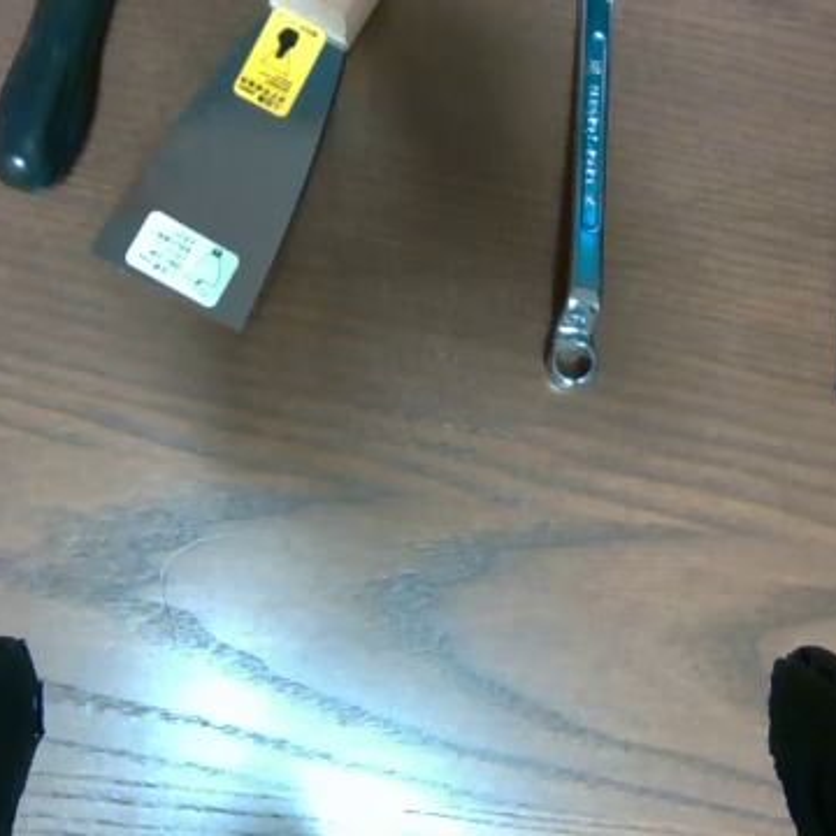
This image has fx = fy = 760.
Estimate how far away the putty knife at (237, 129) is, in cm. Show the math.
True size ≈ 4.1 cm
Opposite edges: (188, 105), (310, 166)
Size in the image = √((310 - 188)² + (166 - 105)²) = 136 px
Depth = focal length × true size / size in the image = 760 × 4.1 / 136 = 22.9 cm
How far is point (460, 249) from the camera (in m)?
0.242
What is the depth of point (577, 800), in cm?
24.2
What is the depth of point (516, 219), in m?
0.244
